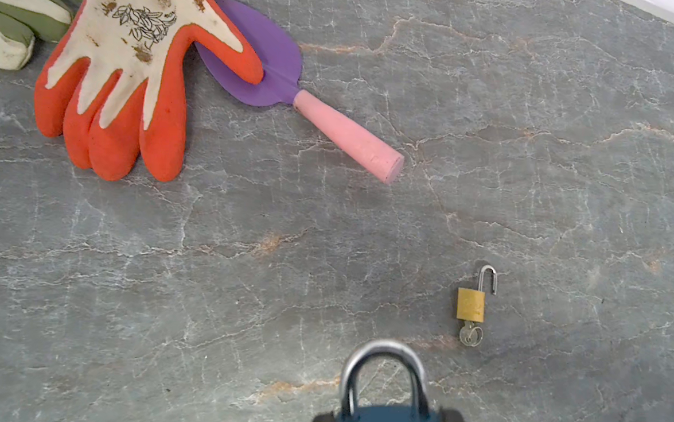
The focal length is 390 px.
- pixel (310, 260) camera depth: 31.1 centimeters
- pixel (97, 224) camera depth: 29.5 centimeters
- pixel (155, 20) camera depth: 31.7 centimeters
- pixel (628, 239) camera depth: 36.5 centimeters
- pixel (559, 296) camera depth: 33.8 centimeters
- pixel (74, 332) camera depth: 27.8 centimeters
